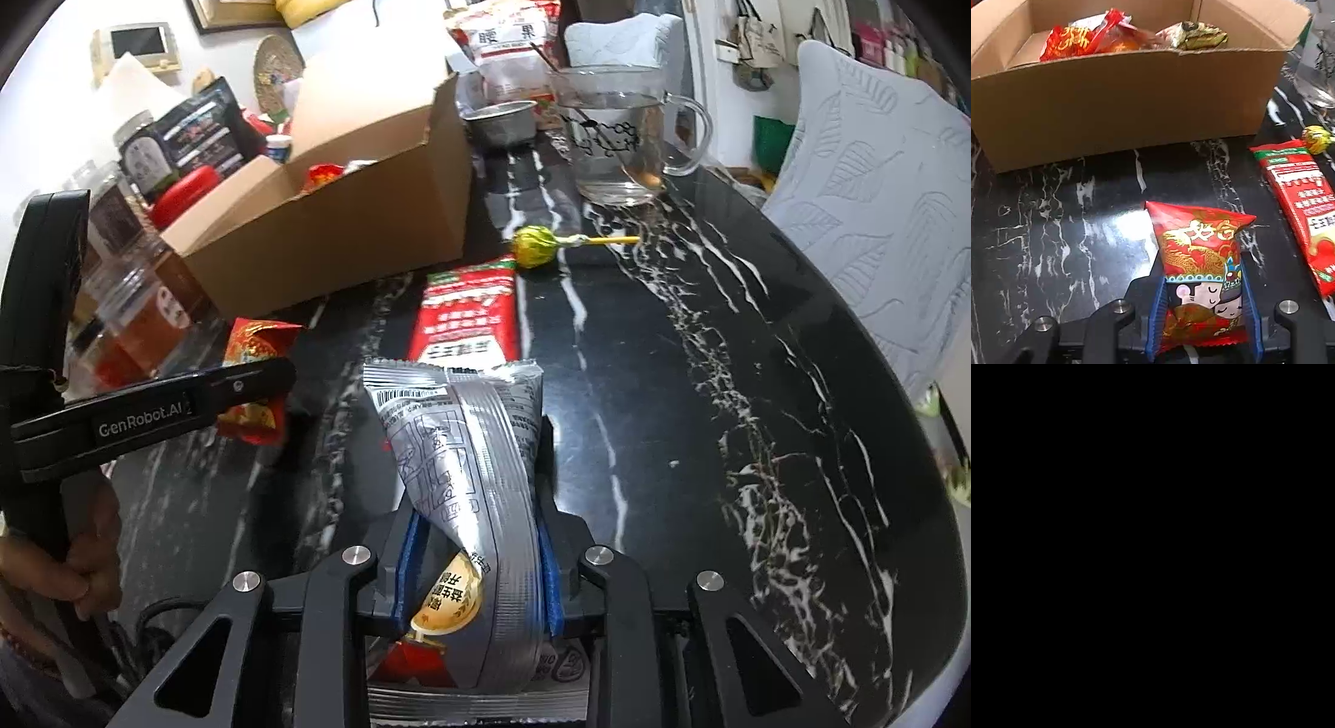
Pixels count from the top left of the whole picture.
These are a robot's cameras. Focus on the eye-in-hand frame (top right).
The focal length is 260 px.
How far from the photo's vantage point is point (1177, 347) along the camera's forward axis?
4.66 inches

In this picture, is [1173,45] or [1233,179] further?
[1173,45]

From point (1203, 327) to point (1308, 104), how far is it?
11.04 inches

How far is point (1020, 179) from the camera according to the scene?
185 mm

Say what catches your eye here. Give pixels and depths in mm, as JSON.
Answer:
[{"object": "small red snack packet", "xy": [1199, 255], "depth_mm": 97}, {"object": "open cardboard box", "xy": [1118, 103], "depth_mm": 160}, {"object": "green lollipop", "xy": [1317, 135], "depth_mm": 193}, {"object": "long red packet", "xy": [1312, 208], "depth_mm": 159}]

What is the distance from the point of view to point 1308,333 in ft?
0.18

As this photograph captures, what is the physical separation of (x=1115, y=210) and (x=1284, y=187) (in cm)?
12.0

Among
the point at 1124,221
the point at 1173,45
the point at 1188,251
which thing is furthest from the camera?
the point at 1173,45

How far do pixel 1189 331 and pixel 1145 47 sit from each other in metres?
0.22

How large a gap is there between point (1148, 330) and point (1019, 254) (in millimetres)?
115

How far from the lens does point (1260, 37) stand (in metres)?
0.18

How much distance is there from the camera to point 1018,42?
240 millimetres

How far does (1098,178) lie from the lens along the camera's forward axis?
186 millimetres

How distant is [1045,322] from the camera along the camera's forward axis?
7.3 cm

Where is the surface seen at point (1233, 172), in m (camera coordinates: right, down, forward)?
(0.061, -0.007, 0.192)

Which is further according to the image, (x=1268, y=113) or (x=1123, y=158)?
(x=1268, y=113)

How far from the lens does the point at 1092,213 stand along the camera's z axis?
6.64 inches

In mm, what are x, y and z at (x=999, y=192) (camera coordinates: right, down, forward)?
(-121, 7, 177)
